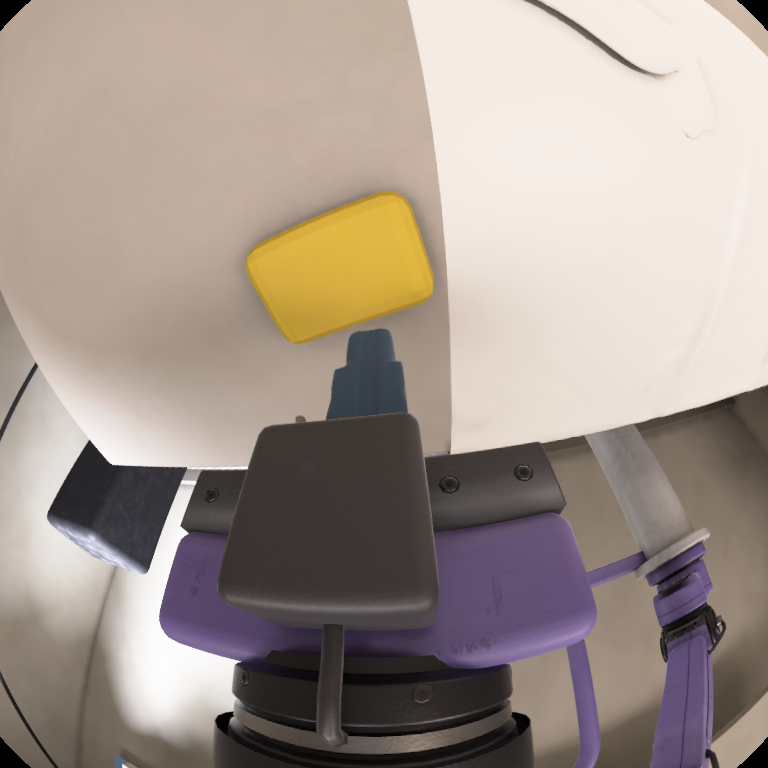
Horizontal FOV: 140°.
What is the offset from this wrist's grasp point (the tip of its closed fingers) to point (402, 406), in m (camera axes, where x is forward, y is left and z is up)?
(-0.054, -0.011, -0.023)

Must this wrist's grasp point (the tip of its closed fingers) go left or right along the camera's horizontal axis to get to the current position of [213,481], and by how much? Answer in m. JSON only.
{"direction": "left", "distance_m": 0.042}

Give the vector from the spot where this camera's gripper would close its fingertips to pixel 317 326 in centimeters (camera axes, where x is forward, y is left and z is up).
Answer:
(7.3, 4.5, 2.8)

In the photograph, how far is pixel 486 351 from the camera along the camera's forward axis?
0.287 m

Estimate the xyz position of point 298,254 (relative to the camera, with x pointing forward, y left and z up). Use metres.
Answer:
(0.195, 0.058, 0.087)

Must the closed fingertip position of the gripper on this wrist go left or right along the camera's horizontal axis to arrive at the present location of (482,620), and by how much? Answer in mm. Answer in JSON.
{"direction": "right", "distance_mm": 22}

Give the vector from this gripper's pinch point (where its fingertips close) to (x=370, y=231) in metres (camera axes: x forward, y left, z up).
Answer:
(0.029, 0.004, 0.083)

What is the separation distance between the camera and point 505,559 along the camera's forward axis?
5.1 centimetres

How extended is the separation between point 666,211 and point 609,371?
0.195 m

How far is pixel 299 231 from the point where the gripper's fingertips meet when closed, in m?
0.107

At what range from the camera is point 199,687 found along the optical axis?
2.483 ft

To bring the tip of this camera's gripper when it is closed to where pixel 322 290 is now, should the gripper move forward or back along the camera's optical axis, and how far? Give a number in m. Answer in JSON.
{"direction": "forward", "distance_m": 0.054}

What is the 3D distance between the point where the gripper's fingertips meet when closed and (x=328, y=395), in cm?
17.1

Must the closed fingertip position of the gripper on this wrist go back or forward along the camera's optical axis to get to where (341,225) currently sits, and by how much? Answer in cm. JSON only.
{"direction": "forward", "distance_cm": 2.7}

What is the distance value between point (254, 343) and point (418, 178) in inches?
7.95

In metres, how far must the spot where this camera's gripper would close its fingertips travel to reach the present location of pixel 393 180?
0.137

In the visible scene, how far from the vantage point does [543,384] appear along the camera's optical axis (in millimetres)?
314

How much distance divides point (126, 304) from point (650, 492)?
0.818 m

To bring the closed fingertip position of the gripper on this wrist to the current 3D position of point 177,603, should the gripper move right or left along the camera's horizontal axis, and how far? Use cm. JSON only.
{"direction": "left", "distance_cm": 4.0}

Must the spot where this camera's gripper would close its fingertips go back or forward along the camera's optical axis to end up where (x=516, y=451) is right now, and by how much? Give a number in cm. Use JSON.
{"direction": "back", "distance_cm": 8.6}
